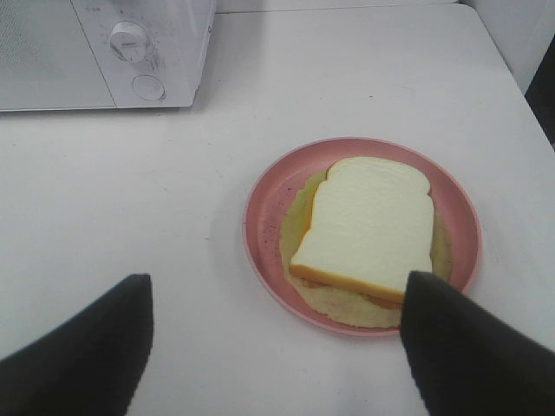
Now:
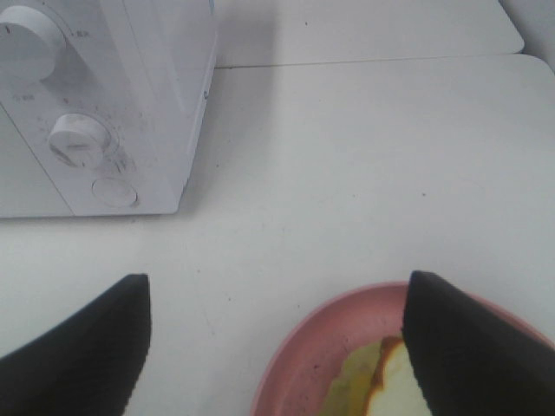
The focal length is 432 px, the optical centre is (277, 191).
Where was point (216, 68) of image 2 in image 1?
[217, 12]
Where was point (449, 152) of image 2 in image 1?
[392, 69]
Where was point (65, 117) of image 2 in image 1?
[120, 24]
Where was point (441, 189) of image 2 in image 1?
[383, 92]
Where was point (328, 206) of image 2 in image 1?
[301, 104]
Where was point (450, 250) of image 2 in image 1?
[384, 128]
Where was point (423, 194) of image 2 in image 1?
[370, 96]
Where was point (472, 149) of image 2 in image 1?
[408, 67]
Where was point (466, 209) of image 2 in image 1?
[399, 104]
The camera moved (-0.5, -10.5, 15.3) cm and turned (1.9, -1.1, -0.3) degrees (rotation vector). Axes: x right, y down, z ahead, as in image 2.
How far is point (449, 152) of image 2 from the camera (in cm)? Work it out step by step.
In image 1: (392, 69)
Lens distortion: small
Without the rotation = (392, 69) rotated by (-1.9, 1.1, 0.3) degrees = (400, 84)
Parallax in y = 84 - 152 = -68 px
Pixels from centre = 84 - 191 = -107 px
Depth = (focal length × move down - pixels from centre × move ahead) / parallax = (432 × (-10.5) - (-107) × 15.3) / (-68) = (-4536 - (-1637.1)) / (-68) = -2898.9 / (-68) = 42.6 cm
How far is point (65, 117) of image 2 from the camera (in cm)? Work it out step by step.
In image 1: (120, 24)
Lens distortion: small
Without the rotation = (120, 24) rotated by (-1.9, 1.1, 0.3) degrees = (132, 41)
Parallax in y = 41 - 117 = -76 px
Pixels from centre = 41 - 191 = -150 px
Depth = (focal length × move down - pixels from centre × move ahead) / parallax = (432 × (-10.5) - (-150) × 15.3) / (-76) = (-4536 - (-2295)) / (-76) = -2241 / (-76) = 29.5 cm
